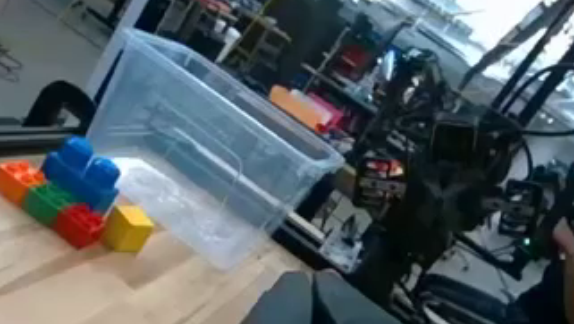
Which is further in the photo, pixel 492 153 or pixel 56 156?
pixel 492 153

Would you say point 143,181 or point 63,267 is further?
point 143,181

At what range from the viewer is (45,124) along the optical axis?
0.682m

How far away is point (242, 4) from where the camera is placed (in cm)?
490.0

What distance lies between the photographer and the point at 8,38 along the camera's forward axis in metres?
3.967

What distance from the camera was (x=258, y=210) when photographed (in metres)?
0.578

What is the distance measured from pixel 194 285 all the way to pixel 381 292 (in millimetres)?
311

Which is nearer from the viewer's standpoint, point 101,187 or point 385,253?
point 101,187

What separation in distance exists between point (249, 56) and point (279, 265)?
434.5cm

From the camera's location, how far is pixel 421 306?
0.782 m

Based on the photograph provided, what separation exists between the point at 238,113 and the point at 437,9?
453.0 cm

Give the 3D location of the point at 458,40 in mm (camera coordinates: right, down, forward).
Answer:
(1367, -965, 4767)

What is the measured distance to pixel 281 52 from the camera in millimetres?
4887

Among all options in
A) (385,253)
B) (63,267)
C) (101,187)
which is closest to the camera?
(63,267)

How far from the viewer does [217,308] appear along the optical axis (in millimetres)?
514

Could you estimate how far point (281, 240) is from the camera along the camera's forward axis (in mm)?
791

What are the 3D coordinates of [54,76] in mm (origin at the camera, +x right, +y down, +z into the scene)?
(-1581, -579, 3902)

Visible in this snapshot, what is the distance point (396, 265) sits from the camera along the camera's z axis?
0.749 m

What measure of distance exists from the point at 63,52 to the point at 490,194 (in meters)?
4.371

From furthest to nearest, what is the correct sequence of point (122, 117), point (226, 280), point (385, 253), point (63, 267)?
point (385, 253)
point (122, 117)
point (226, 280)
point (63, 267)

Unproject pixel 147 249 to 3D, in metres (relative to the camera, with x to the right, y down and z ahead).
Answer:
(-0.132, 0.083, 0.539)

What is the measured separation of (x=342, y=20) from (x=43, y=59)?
2327 millimetres

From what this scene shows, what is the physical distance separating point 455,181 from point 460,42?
4448mm
